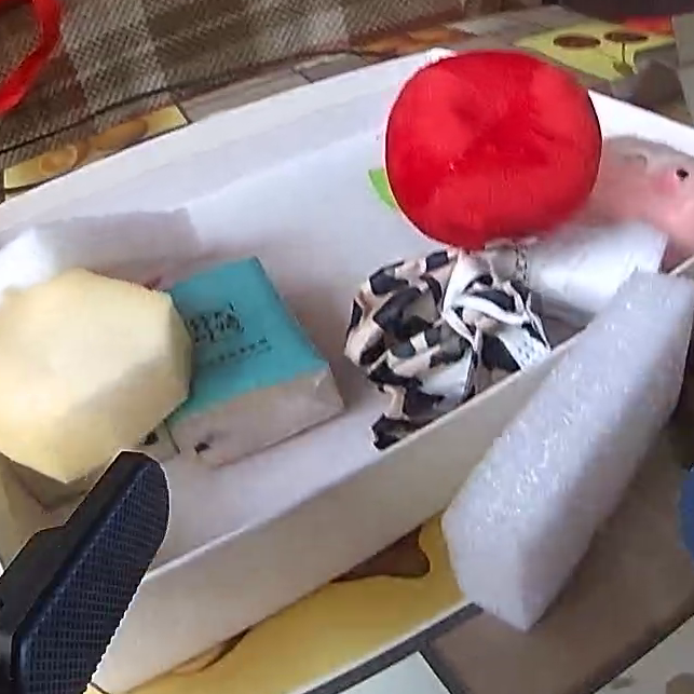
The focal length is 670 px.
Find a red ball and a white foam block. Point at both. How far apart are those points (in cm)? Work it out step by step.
Red ball: at (489, 135), depth ≈ 18.4 cm
White foam block: at (519, 525), depth ≈ 12.7 cm
Offset in the image plane ≈ 9.1 cm
Depth offset = 18.4 − 12.7 = 5.7 cm
Straight-line distance = √(offset in the image plane² + depth offset²) = √(9.1² + 5.7²) = 10.7 cm
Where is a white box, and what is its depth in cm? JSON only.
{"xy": [268, 178], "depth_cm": 35.6}
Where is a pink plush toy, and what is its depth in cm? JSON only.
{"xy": [688, 199], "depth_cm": 23.7}
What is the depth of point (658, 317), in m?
0.16
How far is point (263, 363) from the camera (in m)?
0.19
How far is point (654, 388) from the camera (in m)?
0.15
